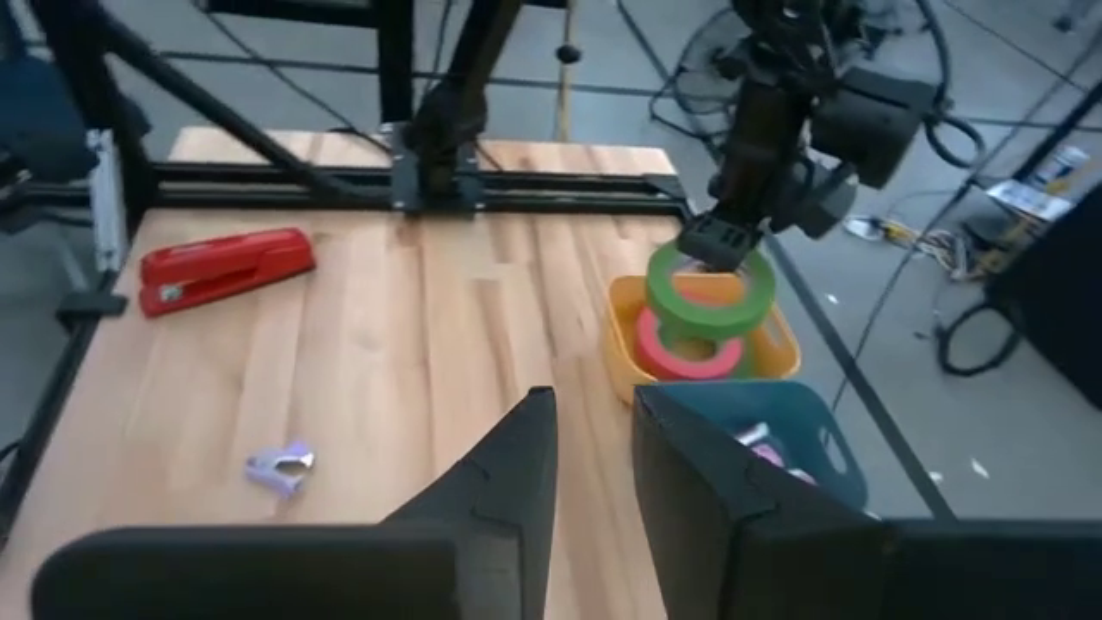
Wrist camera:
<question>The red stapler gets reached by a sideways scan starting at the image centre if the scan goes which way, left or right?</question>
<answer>Left</answer>
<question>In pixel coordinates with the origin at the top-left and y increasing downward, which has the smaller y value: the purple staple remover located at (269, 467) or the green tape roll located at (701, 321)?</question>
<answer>The green tape roll</answer>
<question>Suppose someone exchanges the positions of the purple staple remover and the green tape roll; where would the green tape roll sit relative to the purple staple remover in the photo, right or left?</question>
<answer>Left</answer>
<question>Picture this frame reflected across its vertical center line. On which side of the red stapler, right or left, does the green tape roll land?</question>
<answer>Left</answer>
